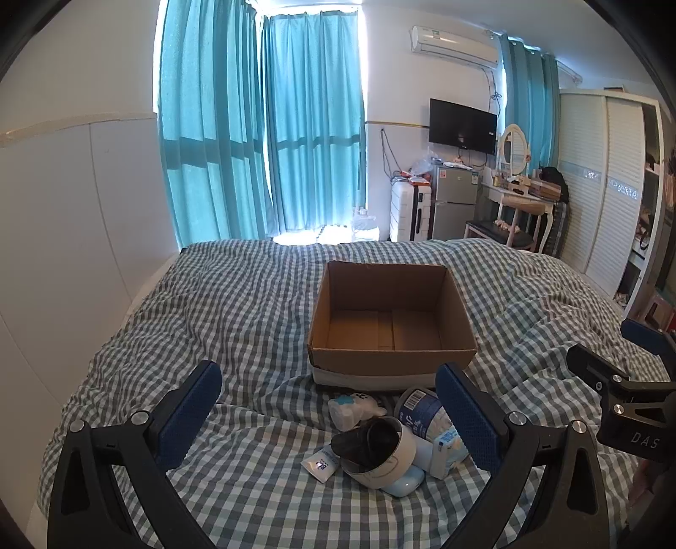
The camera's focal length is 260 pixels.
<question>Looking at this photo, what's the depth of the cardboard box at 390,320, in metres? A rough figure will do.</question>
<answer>It's 0.47 metres away.</answer>
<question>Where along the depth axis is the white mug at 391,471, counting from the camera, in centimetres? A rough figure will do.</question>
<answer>It's about 20 centimetres away.</answer>
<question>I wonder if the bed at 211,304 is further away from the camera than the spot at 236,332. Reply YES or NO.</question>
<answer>YES</answer>
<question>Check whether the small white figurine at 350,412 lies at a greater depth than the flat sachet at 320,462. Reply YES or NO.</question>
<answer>YES</answer>
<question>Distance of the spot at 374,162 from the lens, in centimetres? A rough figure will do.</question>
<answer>Maybe 225 centimetres.</answer>
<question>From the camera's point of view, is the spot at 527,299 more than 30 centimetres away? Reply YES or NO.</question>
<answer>YES</answer>
